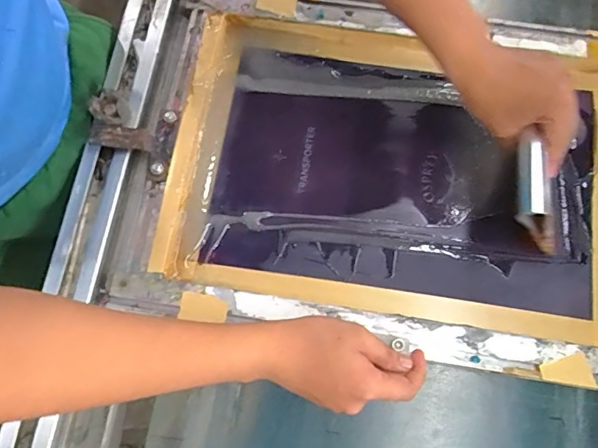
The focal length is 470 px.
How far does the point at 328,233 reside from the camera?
51.1 centimetres

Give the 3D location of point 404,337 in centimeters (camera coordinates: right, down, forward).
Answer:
(10.4, 11.1, 45.1)

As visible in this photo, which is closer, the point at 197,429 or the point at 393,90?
the point at 197,429

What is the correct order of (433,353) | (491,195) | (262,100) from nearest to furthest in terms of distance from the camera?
(433,353) → (491,195) → (262,100)

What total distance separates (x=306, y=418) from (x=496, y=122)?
0.333 m

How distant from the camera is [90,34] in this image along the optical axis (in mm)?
533

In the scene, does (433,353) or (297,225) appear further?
(297,225)

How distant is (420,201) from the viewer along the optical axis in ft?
1.698

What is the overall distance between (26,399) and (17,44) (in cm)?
22.5

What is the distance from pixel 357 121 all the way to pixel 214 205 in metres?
0.196

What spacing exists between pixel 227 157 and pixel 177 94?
88 mm

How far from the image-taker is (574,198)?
0.501 metres

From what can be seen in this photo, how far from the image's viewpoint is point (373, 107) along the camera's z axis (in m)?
0.564

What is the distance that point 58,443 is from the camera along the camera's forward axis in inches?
18.16

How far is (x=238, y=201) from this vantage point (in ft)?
1.727

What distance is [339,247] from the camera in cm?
50.5

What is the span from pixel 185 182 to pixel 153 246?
78mm

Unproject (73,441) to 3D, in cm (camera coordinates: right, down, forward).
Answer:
(-22.1, 21.4, 46.8)

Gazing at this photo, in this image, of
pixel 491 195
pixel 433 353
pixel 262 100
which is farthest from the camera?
pixel 262 100

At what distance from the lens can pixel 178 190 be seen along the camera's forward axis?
0.516 meters

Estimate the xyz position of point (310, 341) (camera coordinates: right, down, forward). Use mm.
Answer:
(10, 94, 370)

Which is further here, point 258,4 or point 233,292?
point 258,4

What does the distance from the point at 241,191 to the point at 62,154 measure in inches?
7.45
